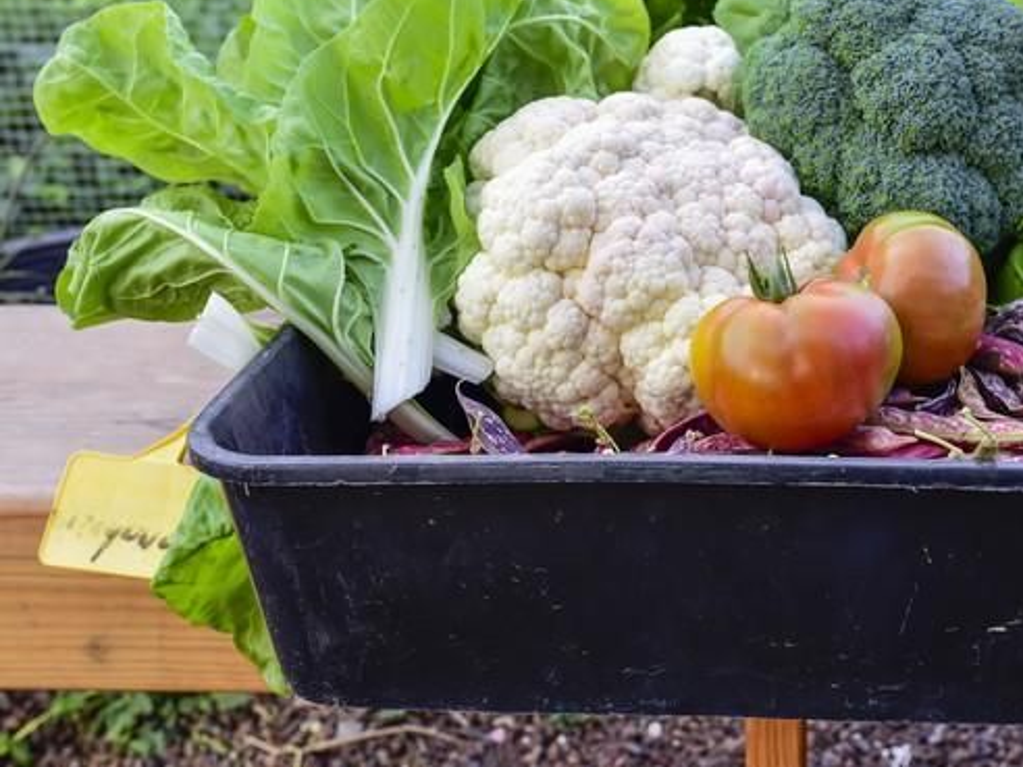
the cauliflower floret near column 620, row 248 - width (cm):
15.4
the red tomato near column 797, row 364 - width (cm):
8.2
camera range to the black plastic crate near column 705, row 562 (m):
0.789
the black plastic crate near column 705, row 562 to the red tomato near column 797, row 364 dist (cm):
8.4
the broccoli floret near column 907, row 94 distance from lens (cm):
96.9
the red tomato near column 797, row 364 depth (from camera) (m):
0.801
